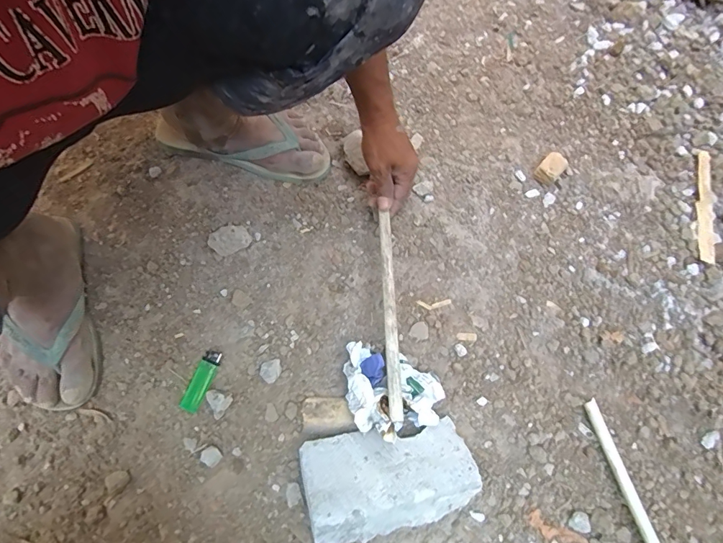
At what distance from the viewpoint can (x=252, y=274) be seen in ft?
1.96

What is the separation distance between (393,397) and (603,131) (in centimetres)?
60.8

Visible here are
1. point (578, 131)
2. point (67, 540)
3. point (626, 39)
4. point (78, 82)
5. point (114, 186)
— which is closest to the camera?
point (78, 82)

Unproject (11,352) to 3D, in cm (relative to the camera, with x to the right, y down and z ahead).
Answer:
(-43.9, 10.1, 52.3)

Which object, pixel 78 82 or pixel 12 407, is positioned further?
pixel 12 407

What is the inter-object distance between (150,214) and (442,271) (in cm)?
44.5

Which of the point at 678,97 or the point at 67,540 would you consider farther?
the point at 678,97

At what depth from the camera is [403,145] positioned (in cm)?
54.9

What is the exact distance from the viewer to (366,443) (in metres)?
0.51

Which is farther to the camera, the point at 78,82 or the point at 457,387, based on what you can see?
the point at 457,387

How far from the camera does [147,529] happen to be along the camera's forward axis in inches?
19.68

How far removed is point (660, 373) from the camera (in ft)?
1.94

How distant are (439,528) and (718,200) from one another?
2.222ft

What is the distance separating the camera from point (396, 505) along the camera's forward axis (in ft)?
1.48

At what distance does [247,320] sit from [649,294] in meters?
0.60

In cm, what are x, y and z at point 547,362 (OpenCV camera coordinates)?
(26.5, 13.0, 59.6)

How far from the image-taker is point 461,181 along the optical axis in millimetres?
691

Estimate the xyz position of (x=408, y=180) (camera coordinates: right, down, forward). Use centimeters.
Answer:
(6.4, -12.4, 56.8)

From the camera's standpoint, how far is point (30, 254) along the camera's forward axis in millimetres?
466

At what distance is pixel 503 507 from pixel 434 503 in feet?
0.40

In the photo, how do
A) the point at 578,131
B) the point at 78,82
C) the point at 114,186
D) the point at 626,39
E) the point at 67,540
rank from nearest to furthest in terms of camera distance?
the point at 78,82 → the point at 67,540 → the point at 114,186 → the point at 578,131 → the point at 626,39

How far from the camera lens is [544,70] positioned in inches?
31.16

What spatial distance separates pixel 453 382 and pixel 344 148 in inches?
15.45
